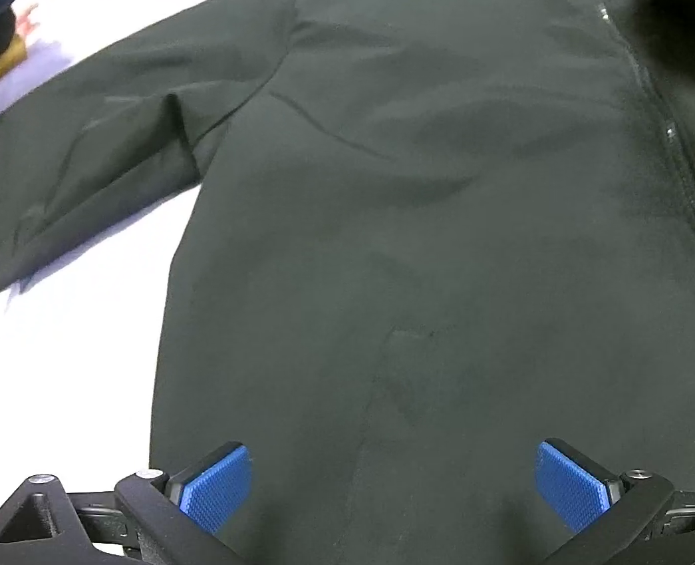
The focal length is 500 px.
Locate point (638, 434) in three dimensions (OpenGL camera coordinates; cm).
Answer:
(12.9, -6.6, -18.8)

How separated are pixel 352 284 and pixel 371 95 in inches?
5.03

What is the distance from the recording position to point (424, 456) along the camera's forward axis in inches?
7.84

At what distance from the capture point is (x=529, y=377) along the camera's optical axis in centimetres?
20.7

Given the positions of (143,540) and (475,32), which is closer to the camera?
(143,540)

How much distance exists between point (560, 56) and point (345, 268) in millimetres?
215

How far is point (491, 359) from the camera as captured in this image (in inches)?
8.35

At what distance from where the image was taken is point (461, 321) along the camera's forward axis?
8.69 inches

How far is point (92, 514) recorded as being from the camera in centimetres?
8.7

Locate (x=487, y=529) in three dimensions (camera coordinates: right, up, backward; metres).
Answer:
(0.057, -0.101, -0.182)

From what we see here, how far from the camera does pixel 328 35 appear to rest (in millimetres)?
328

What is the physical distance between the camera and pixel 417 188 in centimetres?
25.7

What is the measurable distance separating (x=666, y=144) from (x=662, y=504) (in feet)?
0.869

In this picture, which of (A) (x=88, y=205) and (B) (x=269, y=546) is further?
(A) (x=88, y=205)

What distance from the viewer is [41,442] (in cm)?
22.8

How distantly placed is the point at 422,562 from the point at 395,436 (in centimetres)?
5.5

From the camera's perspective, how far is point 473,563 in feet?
0.583

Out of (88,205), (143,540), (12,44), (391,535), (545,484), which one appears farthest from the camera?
(12,44)

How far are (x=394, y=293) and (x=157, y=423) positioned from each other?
0.131 metres

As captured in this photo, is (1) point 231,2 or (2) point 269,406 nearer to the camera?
(2) point 269,406

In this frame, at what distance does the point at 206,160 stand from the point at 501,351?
0.644 feet

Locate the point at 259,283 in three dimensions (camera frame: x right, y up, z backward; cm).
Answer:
(-4.4, 0.0, -24.5)

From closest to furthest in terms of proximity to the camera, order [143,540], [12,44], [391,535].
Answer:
[143,540]
[391,535]
[12,44]
